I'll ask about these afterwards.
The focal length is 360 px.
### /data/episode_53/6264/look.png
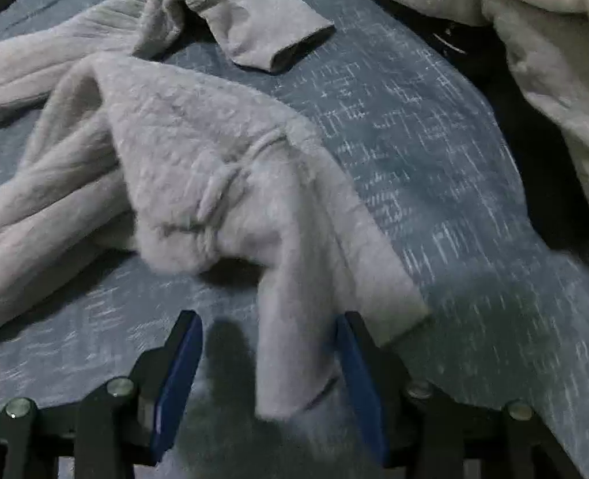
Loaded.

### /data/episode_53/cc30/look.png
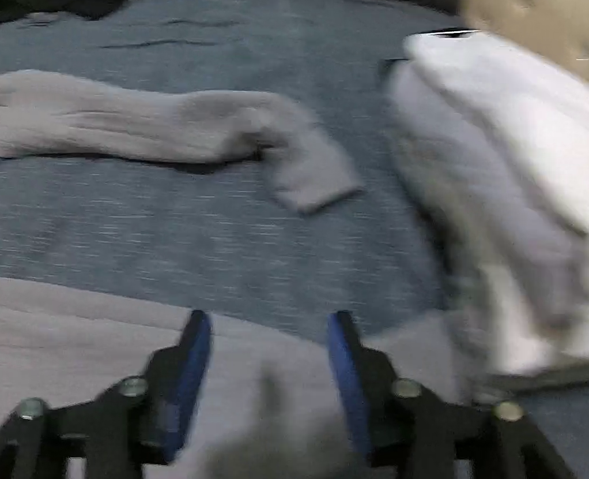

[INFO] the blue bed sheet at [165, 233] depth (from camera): 11.2 inches
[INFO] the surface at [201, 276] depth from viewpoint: 10.5 inches
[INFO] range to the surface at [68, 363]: 7.9 inches
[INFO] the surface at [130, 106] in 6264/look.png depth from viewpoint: 4.9 inches
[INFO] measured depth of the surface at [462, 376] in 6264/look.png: 4.9 inches
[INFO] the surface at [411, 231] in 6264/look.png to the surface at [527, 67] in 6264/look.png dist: 3.7 inches
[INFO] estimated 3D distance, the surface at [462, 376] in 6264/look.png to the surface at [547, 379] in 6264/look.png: 1.7 inches
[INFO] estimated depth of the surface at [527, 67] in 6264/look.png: 4.7 inches
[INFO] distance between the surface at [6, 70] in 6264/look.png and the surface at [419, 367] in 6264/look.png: 13.7 inches
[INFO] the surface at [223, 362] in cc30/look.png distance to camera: 8.8 inches
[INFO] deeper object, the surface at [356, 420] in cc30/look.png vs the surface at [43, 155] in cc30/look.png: The surface at [43, 155] in cc30/look.png
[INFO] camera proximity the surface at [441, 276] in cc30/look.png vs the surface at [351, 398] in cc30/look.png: The surface at [351, 398] in cc30/look.png
